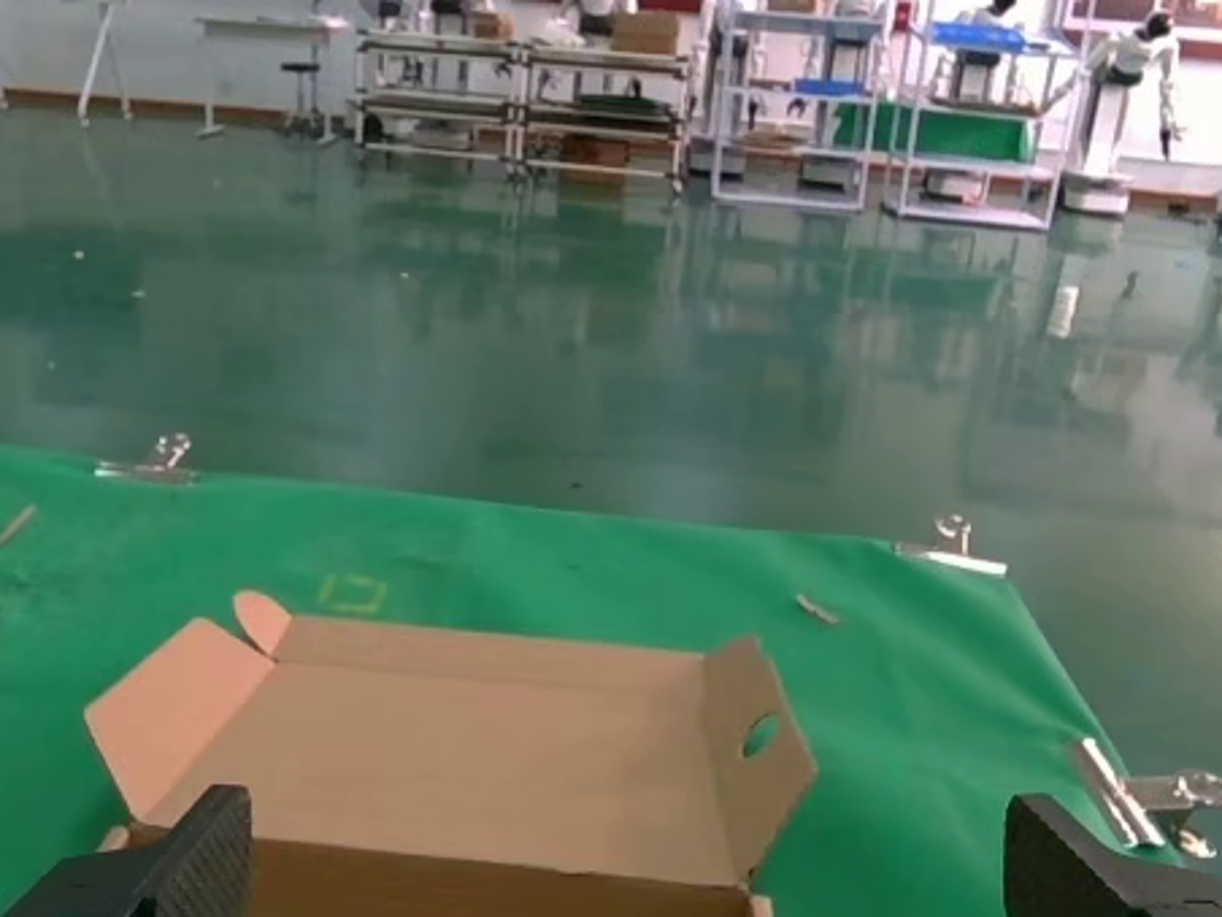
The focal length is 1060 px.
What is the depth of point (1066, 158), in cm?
601.4
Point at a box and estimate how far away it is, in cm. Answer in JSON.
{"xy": [482, 793], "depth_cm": 45.9}
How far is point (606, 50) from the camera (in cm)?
577.7
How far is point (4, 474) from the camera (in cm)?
75.9
